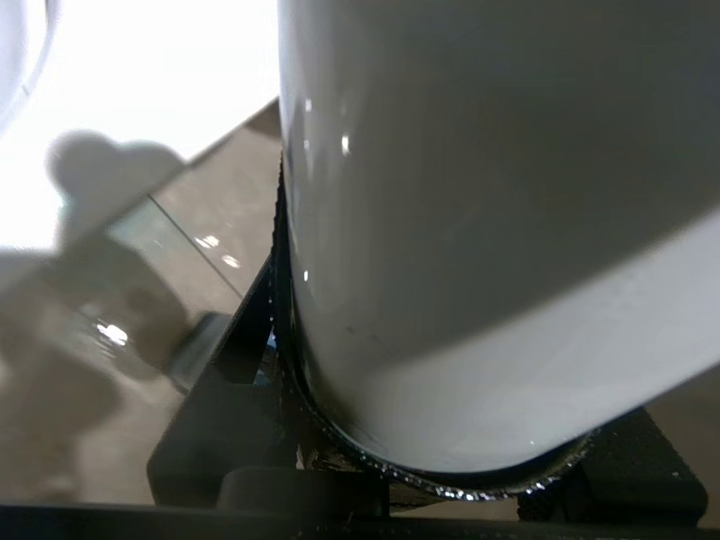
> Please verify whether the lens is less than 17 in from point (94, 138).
Yes.
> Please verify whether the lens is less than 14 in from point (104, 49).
Yes.
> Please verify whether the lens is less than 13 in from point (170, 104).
Yes.
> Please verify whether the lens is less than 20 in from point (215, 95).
Yes.
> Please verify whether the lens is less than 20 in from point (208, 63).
Yes.
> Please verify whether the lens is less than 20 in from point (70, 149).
Yes.
